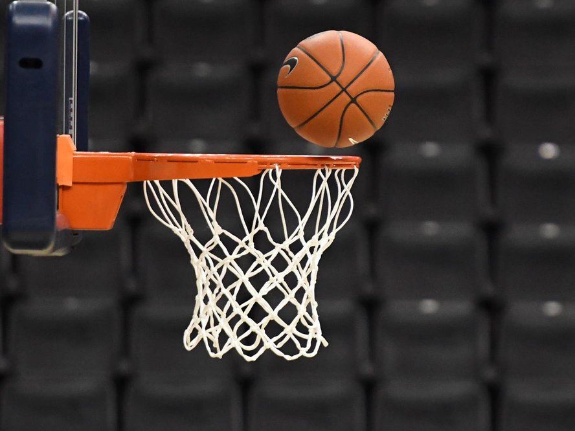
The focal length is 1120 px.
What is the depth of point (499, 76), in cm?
314.3
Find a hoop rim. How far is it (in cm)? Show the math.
Position in the image: (116, 171)
Edge pixels: (59, 187), (359, 158)
Size in the image = √((359 − 59)² + (187 − 158)²) = 301 px
True size ≈ 60.6 cm
Depth = focal length × true size / size in the image = 1120 × 60.6 / 301 = 225.5 cm
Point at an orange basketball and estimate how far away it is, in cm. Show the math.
Position in the image: (336, 88)
Edge pixels: (279, 76), (393, 101)
Size in the image = √((393 − 279)² + (101 − 76)²) = 117 px
True size ≈ 24.1 cm
Depth = focal length × true size / size in the image = 1120 × 24.1 / 117 = 230.7 cm
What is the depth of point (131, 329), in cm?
304.2
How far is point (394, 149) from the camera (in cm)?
310.4
